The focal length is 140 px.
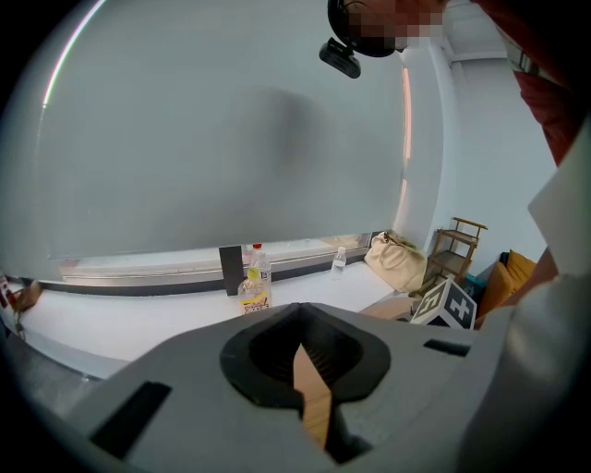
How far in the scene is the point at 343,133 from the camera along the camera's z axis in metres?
0.434

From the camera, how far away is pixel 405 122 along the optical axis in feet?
1.900

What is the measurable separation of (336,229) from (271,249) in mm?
359

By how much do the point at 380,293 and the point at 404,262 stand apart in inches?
9.11

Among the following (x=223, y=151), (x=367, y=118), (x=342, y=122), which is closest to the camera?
(x=223, y=151)

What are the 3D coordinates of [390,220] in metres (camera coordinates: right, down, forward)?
(0.563, -0.085, 0.744)

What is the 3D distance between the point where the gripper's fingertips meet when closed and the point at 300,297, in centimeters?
47.2

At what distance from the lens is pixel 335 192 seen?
500 millimetres

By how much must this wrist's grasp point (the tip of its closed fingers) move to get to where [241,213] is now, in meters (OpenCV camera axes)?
(-0.163, -0.112, 0.270)

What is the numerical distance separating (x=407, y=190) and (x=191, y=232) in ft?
3.497

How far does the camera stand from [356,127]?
1.467 feet

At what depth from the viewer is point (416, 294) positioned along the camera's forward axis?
0.858m

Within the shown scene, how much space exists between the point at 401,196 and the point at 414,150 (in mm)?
300

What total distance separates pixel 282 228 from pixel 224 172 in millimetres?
237

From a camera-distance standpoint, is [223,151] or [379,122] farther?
[379,122]

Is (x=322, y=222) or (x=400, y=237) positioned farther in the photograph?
(x=400, y=237)

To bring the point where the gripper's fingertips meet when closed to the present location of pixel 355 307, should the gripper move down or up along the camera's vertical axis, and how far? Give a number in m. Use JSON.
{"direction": "down", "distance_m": 0.239}

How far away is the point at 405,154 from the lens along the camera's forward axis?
654 mm

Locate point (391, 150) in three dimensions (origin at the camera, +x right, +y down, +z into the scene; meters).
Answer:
(0.488, -0.435, 0.573)

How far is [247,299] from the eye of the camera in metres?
0.334

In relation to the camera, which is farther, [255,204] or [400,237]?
[400,237]

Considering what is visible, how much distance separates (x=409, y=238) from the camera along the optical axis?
713mm

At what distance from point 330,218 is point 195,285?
0.596 meters

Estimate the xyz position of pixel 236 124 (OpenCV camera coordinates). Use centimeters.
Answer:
(-15.8, -29.4, 29.8)

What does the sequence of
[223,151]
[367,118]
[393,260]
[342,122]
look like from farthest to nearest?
1. [393,260]
2. [367,118]
3. [342,122]
4. [223,151]

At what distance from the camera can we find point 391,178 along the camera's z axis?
0.635 meters

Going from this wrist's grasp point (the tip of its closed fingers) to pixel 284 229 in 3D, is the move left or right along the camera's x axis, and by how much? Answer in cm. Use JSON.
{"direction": "left", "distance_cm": 4.5}
